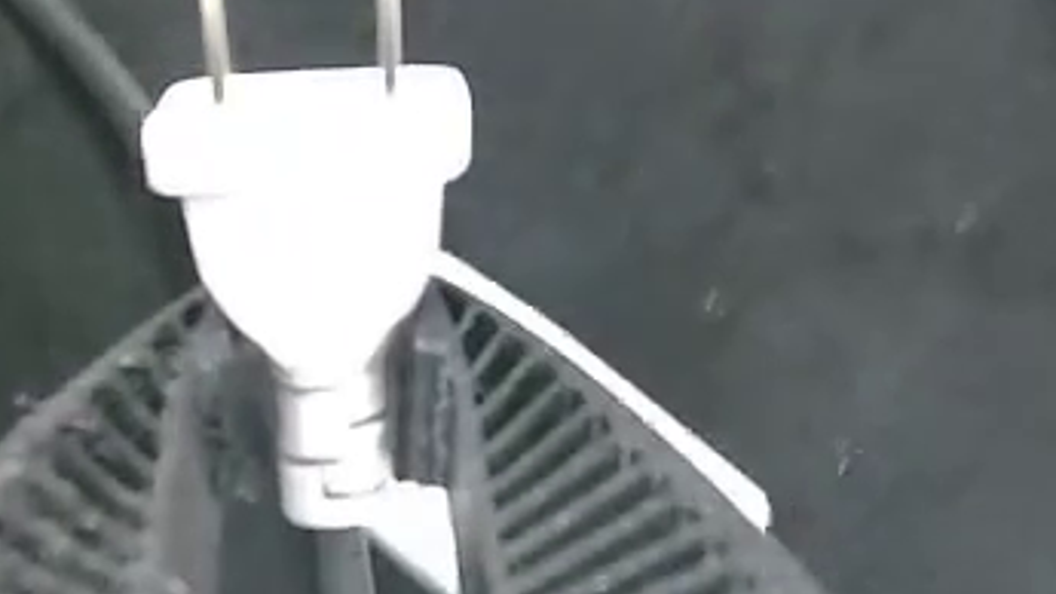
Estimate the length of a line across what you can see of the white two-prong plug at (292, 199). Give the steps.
True span ≈ 2.5 cm
Opposite edges: (145, 162), (439, 236)
Span in the image = sqrt((439 - 145)^2 + (236 - 162)^2) = 303 px
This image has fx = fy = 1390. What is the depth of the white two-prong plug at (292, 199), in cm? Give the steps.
Depth = focal length * true span / span in the image = 1390 * 2.5 / 303 = 11.5 cm
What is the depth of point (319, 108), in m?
0.114
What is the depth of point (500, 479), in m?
0.102
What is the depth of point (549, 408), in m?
0.110
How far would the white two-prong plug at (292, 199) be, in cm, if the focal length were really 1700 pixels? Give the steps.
Depth = focal length * true span / span in the image = 1700 * 2.5 / 303 = 14.0 cm
